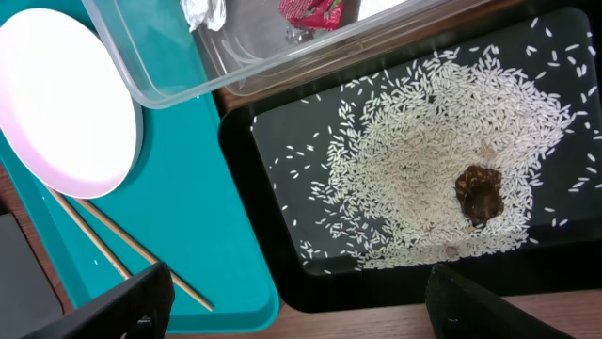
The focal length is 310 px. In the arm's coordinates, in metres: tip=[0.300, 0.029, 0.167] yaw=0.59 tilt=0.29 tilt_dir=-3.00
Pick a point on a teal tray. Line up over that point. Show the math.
Teal tray: at (174, 205)
Going straight down, the gripper lands at: (352, 150)
Offset right in the image ~ -0.183 m
Offset up in the image ~ -0.075 m
Image right, in the arm's axes = (cos(yaw), sin(yaw)) = (cos(0.59), sin(0.59)) = (0.831, 0.556)
Image up, in the arm's axes = (-sin(yaw), cos(yaw)) = (-0.556, 0.831)
Move = offset right * image right + offset up * image up = -0.183 * (0.831, 0.556) + (-0.075) * (-0.556, 0.831) = (-0.110, -0.164) m
Target = tip + move = (0.300, 0.029) + (-0.110, -0.164) = (0.190, -0.135) m
Length of the move = sqrt((-0.110)**2 + (-0.164)**2) = 0.197 m
Already lined up (within 0.02 m)? 0.197 >= 0.02, so no
